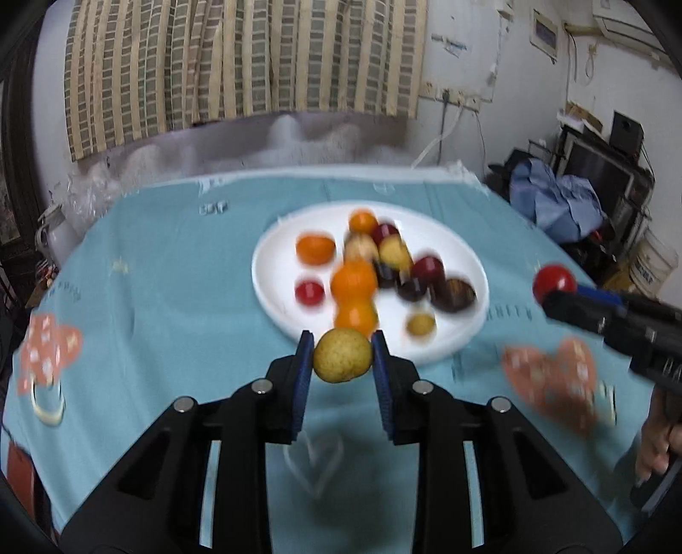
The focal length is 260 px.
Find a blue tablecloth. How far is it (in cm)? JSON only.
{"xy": [171, 276], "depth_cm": 26.9}
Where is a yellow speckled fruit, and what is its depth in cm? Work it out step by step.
Pixel: (342, 356)
Opposite edges: (342, 327), (342, 382)
Apparent size = 382 - 327 = 55 px
True size ≈ 2.4 cm
Distance = focal length * true size / apparent size = 260 * 2.4 / 55 = 11.3 cm
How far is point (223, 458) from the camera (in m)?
0.046
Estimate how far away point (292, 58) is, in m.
0.685
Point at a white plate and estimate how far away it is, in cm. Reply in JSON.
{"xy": [273, 264], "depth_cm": 28.0}
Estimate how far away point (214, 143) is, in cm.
84.7
